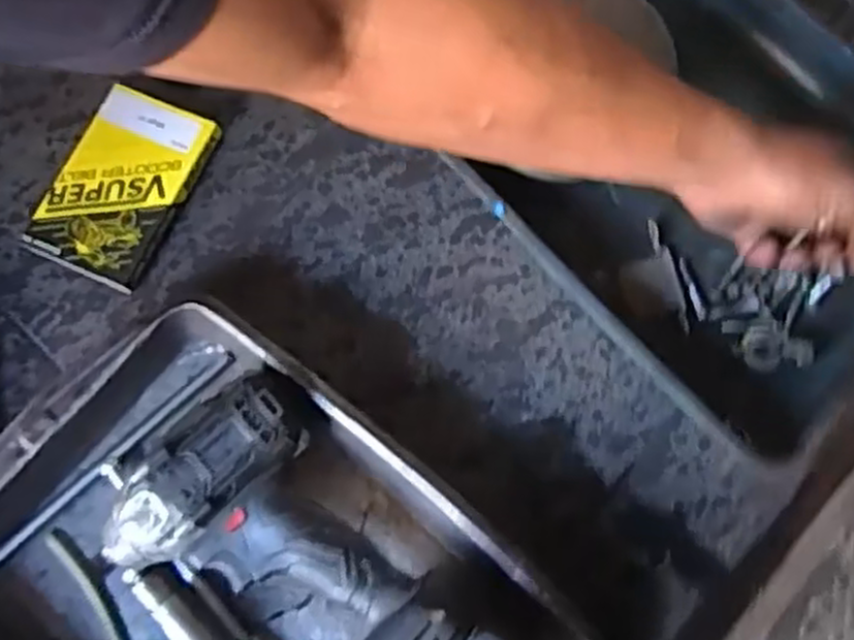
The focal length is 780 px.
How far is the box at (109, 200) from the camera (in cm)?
55.0
